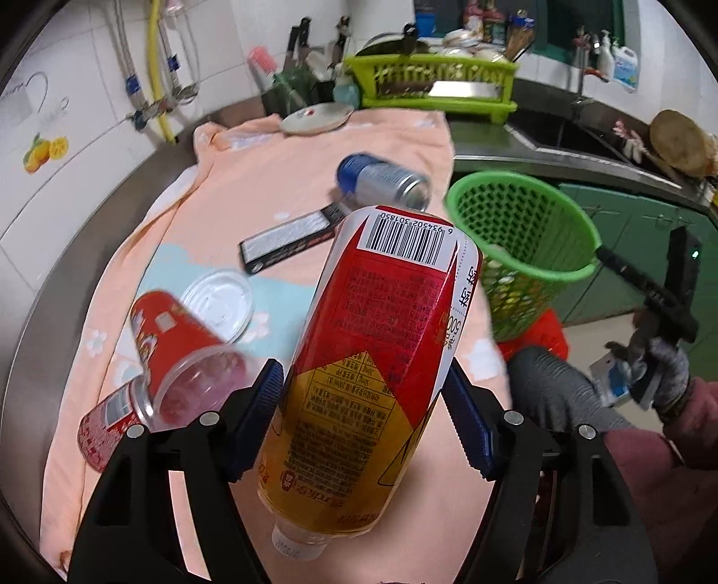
> Camera distance of the spot at pixel column 545, row 111? Measure in millimeters.
714 millimeters
> Let me know the depth of the spot at pixel column 329, row 329. Measure in millimeters.
99 millimeters
> What's the depth of the spot at pixel column 291, row 387 in this frame? Measure in millimeters.
100 millimeters
> How far is the spot at pixel column 341, row 84 from me, looking through this camera? Measure in millimeters.
584 millimeters
> What's the front-to-back distance from the spot at pixel column 145, row 318 to the spot at pixel column 241, row 164, relative to the camera? Measure in millimeters.
345 millimeters
> Using depth, how far is the spot at pixel column 540, row 312 from the spot at pixel column 241, row 164? Measure in millimeters.
652 millimeters
> Can you tell how far the spot at pixel column 540, row 312 is from the camera? Measure in millimeters.
402 millimeters
> The spot at pixel column 545, row 111 from the spot at pixel column 341, row 84, distance? Measure in millimeters.
779 millimeters
